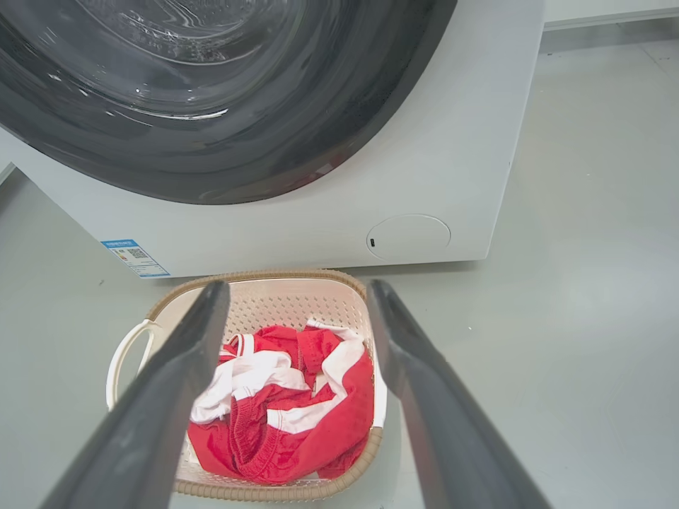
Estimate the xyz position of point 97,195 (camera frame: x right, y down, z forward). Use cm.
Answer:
(-33.9, -8.4, 45.9)

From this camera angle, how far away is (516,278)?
509 mm

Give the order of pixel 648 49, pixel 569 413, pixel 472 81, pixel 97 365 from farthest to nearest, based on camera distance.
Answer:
pixel 648 49 → pixel 97 365 → pixel 569 413 → pixel 472 81

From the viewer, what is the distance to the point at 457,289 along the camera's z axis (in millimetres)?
516

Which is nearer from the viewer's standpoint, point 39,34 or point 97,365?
point 39,34

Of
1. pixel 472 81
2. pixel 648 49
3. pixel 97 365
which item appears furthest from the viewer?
pixel 648 49

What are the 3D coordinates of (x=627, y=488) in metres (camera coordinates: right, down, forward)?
(0.287, 0.232, 0.330)

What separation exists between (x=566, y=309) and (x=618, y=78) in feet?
1.997

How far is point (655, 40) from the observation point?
0.843 meters

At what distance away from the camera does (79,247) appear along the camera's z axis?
77.1cm

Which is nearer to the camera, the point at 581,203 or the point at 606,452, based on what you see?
the point at 606,452

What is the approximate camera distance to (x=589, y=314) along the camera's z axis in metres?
0.456

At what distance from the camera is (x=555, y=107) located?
750 mm

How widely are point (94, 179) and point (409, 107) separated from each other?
38.1cm

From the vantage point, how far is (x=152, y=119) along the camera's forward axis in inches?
14.19

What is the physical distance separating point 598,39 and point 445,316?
84.5 cm

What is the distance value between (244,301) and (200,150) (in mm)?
196

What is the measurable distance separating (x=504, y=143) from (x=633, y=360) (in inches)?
11.84

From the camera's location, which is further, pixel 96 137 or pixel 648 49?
pixel 648 49

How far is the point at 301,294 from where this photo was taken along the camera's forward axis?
1.418ft

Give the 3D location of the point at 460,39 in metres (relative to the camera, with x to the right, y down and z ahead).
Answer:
(0.096, -0.171, 0.291)

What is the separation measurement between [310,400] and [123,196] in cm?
37.2

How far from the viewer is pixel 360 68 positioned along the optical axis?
29.4 cm
